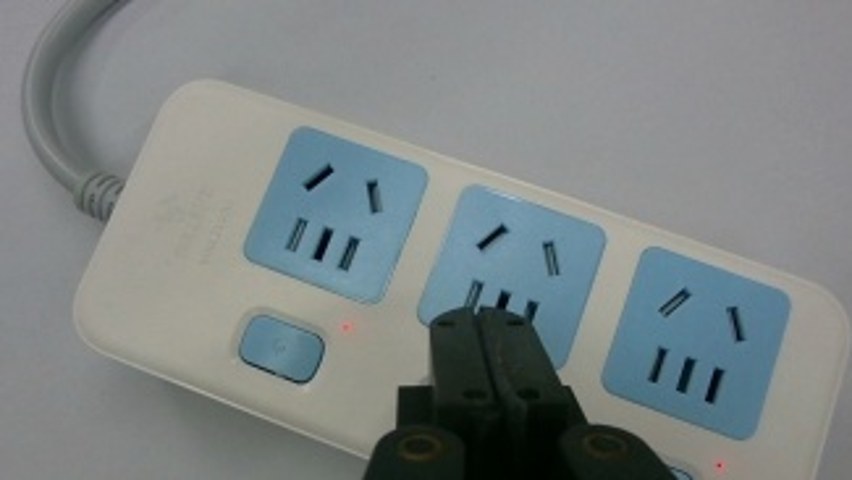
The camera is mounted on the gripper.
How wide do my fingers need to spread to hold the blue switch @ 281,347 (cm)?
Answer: 1.1 centimetres.
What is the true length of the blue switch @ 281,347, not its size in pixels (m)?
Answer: 0.018 metres.
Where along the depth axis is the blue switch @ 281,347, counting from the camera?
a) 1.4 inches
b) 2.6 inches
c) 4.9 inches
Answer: c
